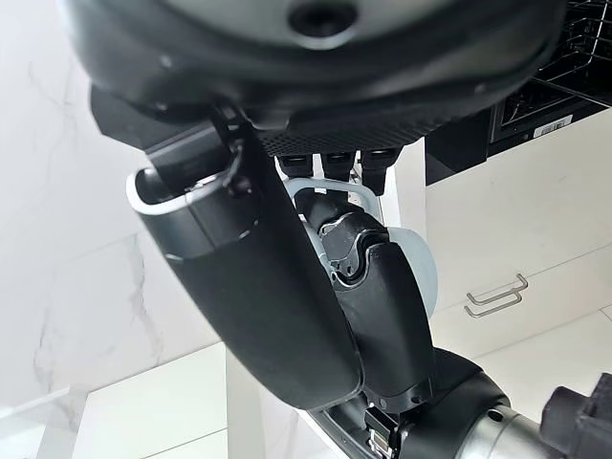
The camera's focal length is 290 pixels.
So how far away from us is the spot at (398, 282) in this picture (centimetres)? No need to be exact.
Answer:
14 cm.
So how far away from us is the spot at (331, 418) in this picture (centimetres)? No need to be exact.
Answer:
17 cm.
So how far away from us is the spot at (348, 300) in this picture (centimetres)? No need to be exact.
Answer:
15 cm.
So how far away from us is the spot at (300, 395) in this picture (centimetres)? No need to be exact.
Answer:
9 cm.
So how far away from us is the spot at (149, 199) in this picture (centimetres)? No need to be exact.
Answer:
6 cm.
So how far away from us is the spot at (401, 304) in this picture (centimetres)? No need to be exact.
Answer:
14 cm.
